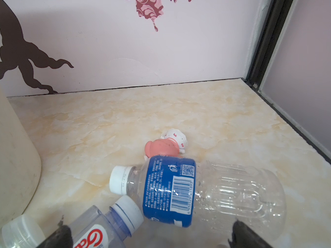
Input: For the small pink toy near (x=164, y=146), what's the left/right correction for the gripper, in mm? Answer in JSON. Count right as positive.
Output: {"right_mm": 15}
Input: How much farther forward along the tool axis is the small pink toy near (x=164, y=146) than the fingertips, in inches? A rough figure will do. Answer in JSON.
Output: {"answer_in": 5}
